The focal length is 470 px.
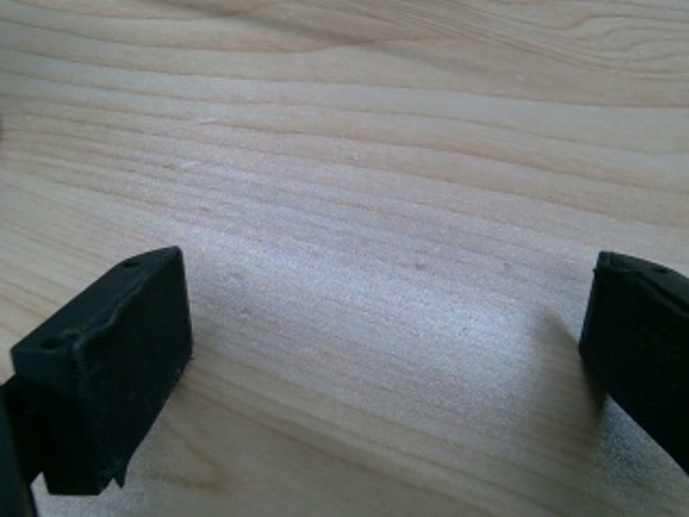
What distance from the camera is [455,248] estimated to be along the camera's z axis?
4.34 inches

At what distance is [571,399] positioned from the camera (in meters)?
0.095

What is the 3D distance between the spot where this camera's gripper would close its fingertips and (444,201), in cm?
2.6

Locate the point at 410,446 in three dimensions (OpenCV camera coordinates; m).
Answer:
(0.013, 0.037, 0.091)

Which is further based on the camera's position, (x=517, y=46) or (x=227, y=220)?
(x=517, y=46)

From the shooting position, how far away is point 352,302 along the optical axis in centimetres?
10.4

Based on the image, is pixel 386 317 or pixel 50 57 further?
pixel 50 57

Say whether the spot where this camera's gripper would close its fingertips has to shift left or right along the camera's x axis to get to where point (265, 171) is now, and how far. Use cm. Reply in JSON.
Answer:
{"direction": "left", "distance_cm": 2.9}

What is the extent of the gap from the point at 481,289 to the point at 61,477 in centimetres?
8.4

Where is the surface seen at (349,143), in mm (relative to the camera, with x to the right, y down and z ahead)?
(1, -31, 125)

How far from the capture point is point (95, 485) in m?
0.061

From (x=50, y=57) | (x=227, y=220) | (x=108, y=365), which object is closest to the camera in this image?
(x=108, y=365)

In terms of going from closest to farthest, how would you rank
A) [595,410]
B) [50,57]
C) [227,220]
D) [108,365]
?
[108,365], [595,410], [227,220], [50,57]

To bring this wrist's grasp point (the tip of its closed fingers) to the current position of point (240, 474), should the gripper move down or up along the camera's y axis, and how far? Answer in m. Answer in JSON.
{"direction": "down", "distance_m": 0.035}

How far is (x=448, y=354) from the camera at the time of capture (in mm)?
99

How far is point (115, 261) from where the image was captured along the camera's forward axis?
10.9 cm

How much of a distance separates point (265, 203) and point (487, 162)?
58 mm

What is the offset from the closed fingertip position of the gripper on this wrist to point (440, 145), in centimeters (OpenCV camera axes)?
(1.6, -3.6, 1.2)

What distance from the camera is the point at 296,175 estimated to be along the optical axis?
0.120m

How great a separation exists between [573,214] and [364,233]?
5.2 cm

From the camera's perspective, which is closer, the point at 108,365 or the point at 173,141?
the point at 108,365

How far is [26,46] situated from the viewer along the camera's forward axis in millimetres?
142

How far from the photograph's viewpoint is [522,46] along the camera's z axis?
141 mm

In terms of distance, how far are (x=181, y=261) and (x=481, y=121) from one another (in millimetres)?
88

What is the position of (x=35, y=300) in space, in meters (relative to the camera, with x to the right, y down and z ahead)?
(-0.070, 0.009, 0.105)

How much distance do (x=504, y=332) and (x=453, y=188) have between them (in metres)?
0.038

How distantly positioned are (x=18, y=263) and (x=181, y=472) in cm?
6.4
